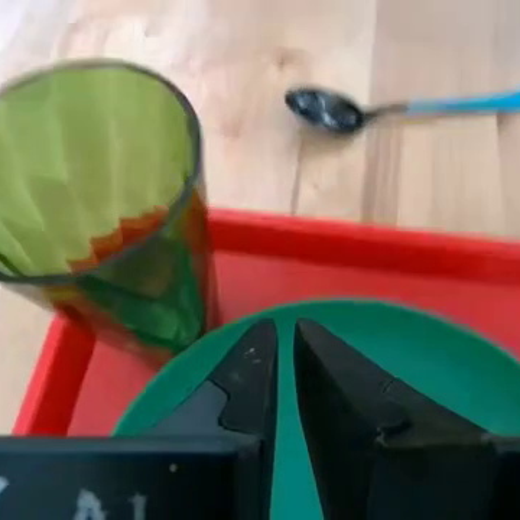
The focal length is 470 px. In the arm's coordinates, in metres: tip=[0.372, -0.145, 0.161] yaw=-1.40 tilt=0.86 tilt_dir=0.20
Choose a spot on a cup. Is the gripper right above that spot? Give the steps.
Cup: at (72, 204)
Going straight down, the gripper lands at: (274, 445)
Error right in the image ≈ -0.088 m
Error up in the image ≈ 0.086 m
Image right, in the arm's axes = (cos(yaw), sin(yaw)) = (cos(-1.40), sin(-1.40)) = (0.170, -0.985)
Image up, in the arm's axes = (-sin(yaw), cos(yaw)) = (0.985, 0.170)
Move = error right × image right + error up × image up = -0.088 × (0.170, -0.985) + 0.086 × (0.985, 0.170) = (0.070, 0.101) m
New position = tip + move = (0.372, -0.145) + (0.070, 0.101) = (0.442, -0.044) m
Distance to move = √(0.070² + 0.101²) = 0.123 m
Lined up (within 0.02 m)? 0.123 ≥ 0.02, so no
